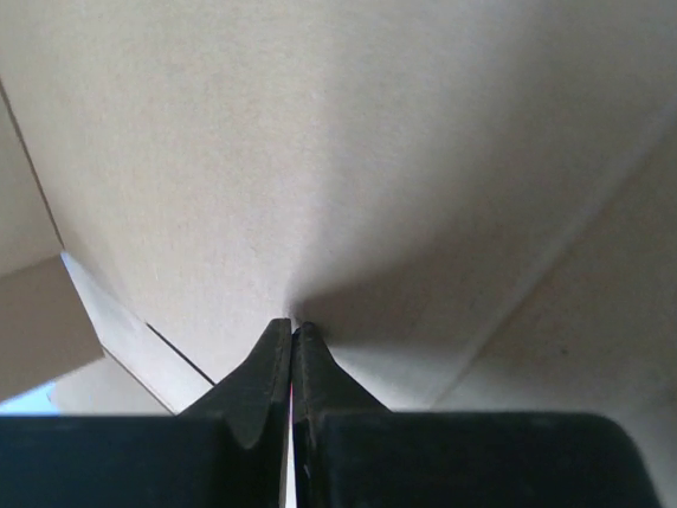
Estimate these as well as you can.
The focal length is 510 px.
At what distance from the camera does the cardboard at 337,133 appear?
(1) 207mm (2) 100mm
(2)
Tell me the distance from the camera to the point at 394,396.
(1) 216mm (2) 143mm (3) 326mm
(2)
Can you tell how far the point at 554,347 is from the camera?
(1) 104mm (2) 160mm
(1)
